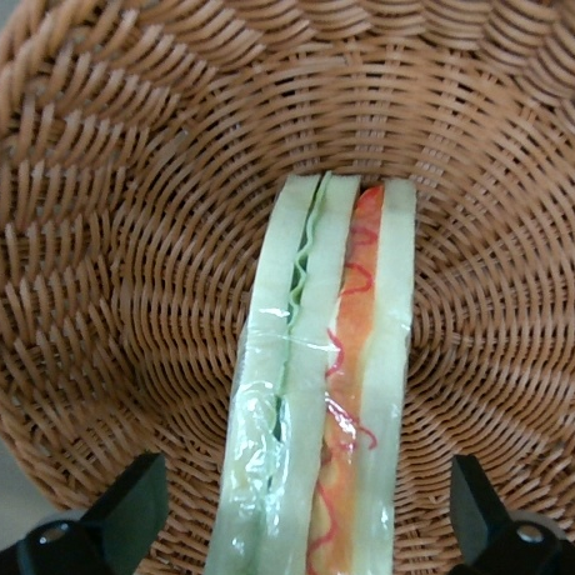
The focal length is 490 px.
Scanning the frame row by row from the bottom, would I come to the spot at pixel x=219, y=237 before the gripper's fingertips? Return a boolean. False.
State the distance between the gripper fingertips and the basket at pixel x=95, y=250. Around 12.5 centimeters, I'd say.
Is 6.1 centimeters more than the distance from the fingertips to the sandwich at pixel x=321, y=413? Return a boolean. True
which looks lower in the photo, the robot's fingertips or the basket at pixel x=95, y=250 The robot's fingertips are lower in the photo.
